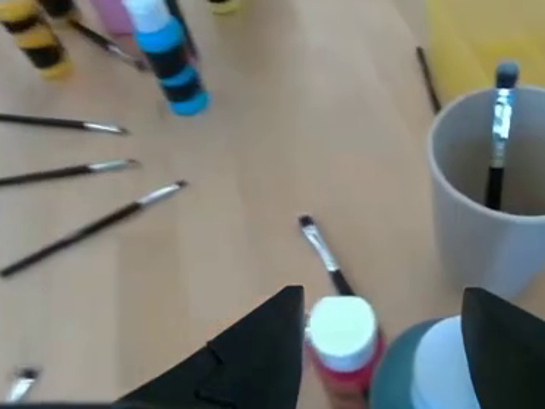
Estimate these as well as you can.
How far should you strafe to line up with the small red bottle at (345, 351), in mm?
left: 10mm

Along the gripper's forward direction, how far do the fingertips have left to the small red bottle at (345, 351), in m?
0.056m

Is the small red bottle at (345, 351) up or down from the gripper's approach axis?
down

